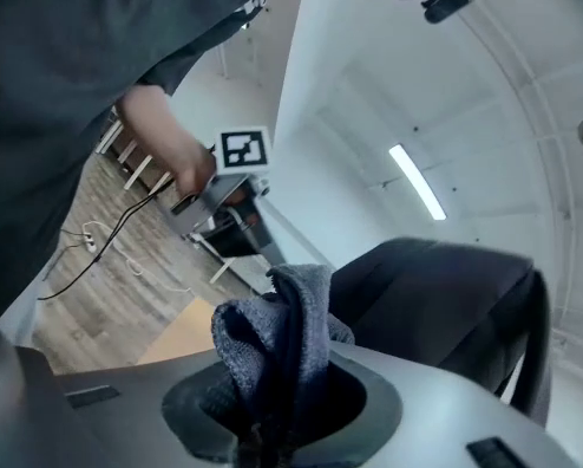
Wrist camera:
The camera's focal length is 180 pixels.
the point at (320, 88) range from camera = 7.0 ft
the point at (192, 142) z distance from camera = 0.6 ft
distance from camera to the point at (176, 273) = 5.9 ft
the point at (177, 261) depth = 6.6 ft
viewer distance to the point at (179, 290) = 5.2 ft
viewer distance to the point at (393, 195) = 10.7 ft
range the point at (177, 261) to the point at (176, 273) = 0.9 ft
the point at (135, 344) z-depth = 2.4 ft
